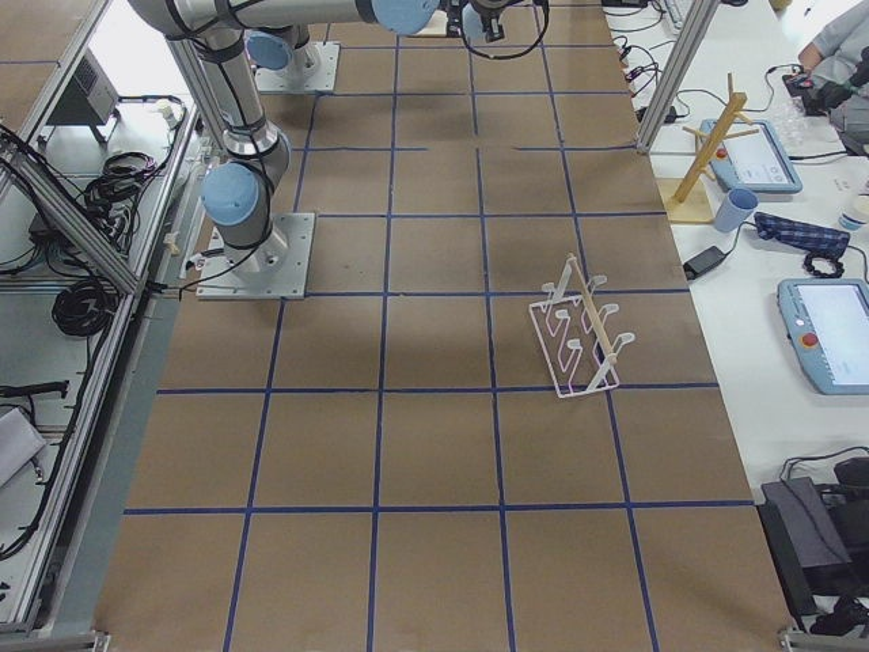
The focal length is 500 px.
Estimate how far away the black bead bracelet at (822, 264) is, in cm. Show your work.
Real span: about 9.6 cm
Endpoints: (803, 264), (841, 264)
Apparent span = 841 - 803 = 38 px
Depth = focal length * real span / apparent span = 500 * 9.6 / 38 = 126.3 cm
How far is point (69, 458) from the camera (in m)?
1.654
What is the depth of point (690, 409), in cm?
103.4
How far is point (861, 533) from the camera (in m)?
0.885
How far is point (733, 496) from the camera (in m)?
0.949
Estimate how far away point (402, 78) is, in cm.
158.0
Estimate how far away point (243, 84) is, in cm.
94.6
